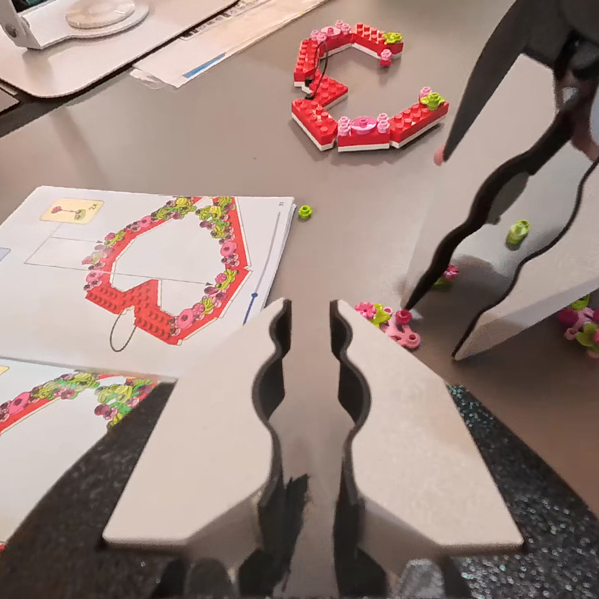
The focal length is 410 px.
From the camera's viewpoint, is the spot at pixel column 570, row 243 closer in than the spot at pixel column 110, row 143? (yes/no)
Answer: Yes.
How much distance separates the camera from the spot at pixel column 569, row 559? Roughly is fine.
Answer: Roughly 6cm.
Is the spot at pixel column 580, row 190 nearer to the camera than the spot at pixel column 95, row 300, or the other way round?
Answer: The spot at pixel column 580, row 190.
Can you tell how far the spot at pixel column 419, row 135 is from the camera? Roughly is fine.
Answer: Roughly 29cm.
